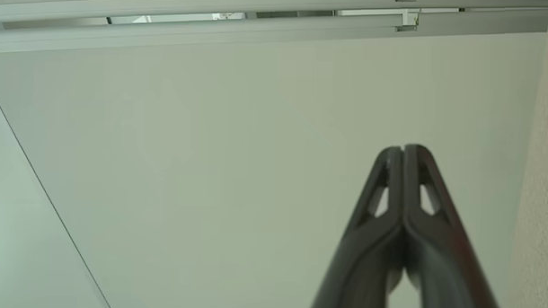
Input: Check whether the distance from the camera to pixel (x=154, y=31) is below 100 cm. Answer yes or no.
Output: yes
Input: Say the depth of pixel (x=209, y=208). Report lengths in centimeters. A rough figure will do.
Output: 73 cm
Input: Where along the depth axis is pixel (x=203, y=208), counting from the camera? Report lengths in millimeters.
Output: 730 mm
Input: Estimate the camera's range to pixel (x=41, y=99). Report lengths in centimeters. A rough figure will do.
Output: 69 cm
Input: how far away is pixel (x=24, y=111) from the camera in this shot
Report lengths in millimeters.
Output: 712 mm
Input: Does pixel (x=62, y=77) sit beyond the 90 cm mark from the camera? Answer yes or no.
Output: no
